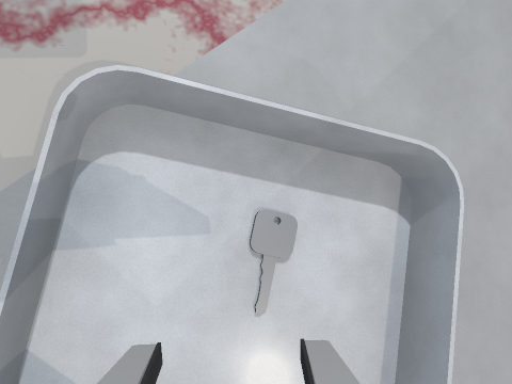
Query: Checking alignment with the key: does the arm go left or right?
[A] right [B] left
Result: A
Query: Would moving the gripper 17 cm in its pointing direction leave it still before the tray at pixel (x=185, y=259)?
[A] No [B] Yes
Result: A
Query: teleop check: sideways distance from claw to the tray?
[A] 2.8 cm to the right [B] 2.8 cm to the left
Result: B
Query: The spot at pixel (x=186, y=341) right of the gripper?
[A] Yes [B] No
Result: B
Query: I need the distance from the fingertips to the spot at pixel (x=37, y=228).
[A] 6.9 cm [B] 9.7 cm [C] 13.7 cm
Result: B
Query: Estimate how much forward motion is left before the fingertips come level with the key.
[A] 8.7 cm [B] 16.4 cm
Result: A
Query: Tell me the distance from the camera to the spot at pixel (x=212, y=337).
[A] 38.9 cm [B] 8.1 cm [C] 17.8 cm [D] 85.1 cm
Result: C
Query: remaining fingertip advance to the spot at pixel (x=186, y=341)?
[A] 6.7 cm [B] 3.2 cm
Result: A
